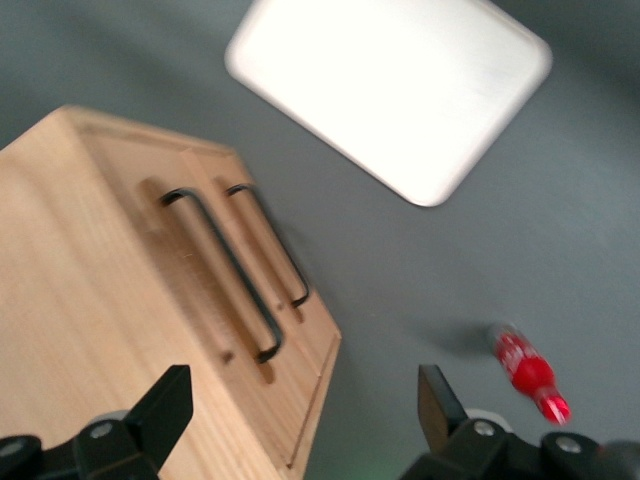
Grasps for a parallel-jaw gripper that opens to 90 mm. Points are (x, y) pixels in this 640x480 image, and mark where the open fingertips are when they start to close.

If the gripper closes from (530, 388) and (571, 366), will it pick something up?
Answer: No

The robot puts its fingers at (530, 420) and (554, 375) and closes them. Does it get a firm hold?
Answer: Yes

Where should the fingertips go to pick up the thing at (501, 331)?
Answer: [[525, 398], [569, 394]]

